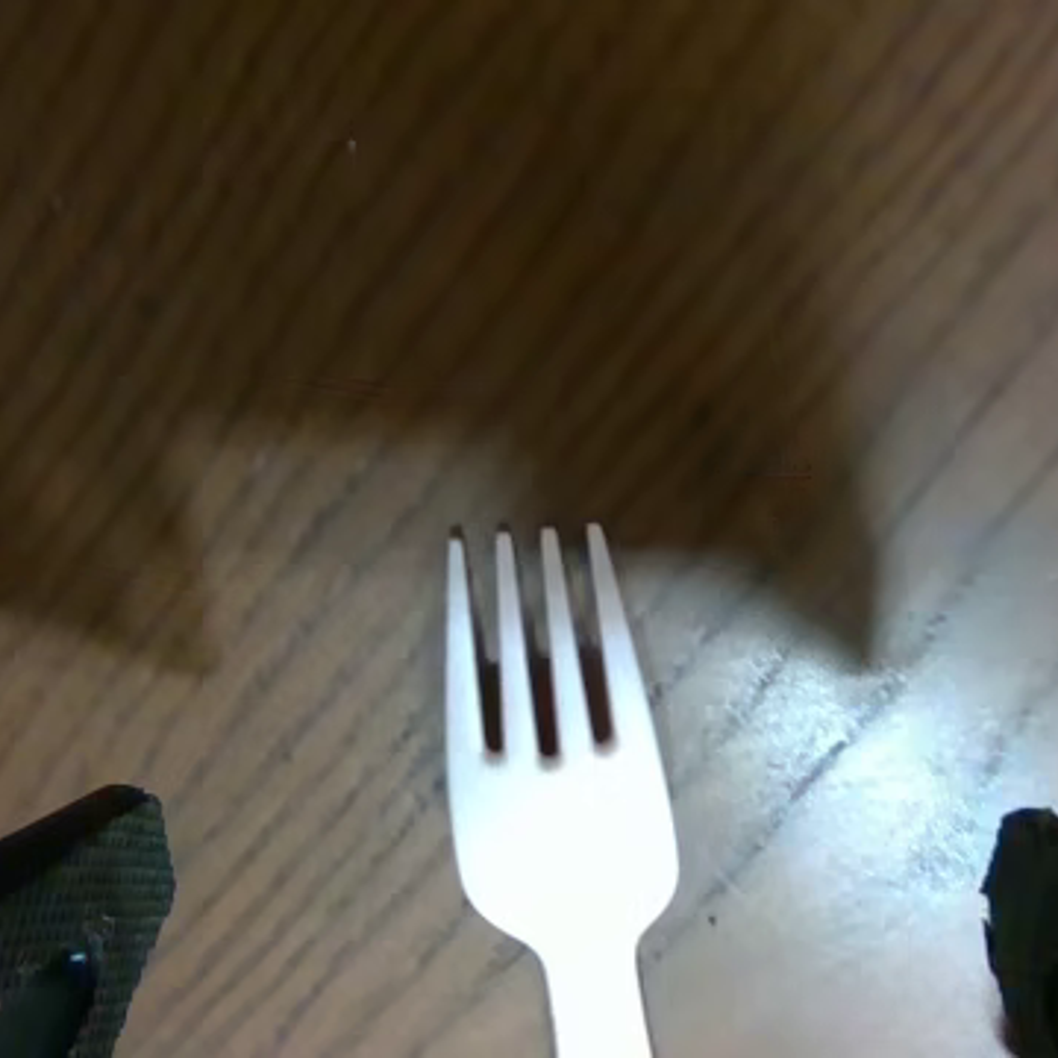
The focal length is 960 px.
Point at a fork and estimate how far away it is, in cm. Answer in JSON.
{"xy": [556, 812], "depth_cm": 11.8}
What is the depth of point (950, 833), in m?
0.12
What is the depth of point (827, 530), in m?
0.11
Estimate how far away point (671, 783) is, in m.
0.12
